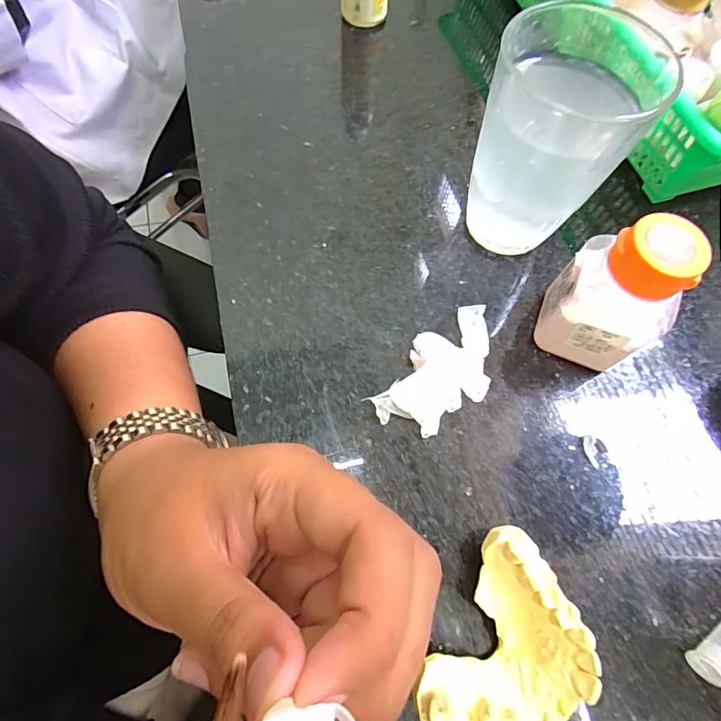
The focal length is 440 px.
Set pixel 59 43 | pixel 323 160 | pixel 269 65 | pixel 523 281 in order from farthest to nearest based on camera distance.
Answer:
pixel 59 43 → pixel 269 65 → pixel 323 160 → pixel 523 281

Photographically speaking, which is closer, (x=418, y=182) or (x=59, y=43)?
(x=418, y=182)

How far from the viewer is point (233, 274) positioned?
0.23m

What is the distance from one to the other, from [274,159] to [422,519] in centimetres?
21.8

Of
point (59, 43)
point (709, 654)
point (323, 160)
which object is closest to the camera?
point (709, 654)

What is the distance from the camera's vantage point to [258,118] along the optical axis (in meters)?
0.28

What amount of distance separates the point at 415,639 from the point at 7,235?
0.704ft

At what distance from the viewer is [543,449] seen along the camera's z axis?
0.20m

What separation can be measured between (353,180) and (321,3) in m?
0.18

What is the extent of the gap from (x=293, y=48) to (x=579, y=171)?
0.23 metres

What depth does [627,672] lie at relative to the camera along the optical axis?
169 mm

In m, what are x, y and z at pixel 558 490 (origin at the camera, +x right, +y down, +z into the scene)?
(0.089, 0.058, 0.195)

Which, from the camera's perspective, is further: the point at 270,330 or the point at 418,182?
the point at 418,182

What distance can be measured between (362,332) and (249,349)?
5.7 cm

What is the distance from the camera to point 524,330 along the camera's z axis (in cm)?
22.3

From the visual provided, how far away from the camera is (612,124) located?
0.495 ft

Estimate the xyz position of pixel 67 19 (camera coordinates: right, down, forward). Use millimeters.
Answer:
(-367, -428, 544)

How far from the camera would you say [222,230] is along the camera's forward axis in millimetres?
242

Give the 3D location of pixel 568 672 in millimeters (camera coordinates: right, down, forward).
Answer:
(73, 109, 152)

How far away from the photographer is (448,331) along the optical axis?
8.72 inches

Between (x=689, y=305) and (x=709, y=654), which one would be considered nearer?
(x=709, y=654)

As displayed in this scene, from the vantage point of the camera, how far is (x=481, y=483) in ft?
0.64

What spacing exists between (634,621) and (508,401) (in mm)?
100
